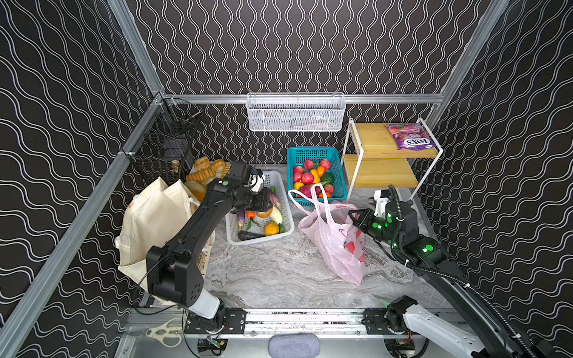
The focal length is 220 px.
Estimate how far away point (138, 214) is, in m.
0.745
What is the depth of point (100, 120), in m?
0.650
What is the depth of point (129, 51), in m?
0.783
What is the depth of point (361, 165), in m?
0.831
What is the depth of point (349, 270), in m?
0.787
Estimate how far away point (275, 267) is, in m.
0.883
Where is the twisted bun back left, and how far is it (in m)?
(200, 163), 1.181 m
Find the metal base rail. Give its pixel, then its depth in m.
(342, 322), 0.769 m
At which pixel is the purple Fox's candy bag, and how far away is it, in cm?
(412, 136), 82.2 cm
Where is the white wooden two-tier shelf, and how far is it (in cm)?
(376, 155), 80.5 cm
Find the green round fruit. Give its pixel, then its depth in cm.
(327, 177), 109.5 cm
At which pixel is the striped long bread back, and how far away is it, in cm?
(199, 175), 113.2 cm
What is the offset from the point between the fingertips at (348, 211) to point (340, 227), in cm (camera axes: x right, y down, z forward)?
-3.7, 4.8, -3.7
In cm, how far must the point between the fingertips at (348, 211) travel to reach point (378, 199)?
10.8
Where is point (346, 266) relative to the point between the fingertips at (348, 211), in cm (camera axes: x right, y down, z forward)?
0.2, 19.8, 4.3
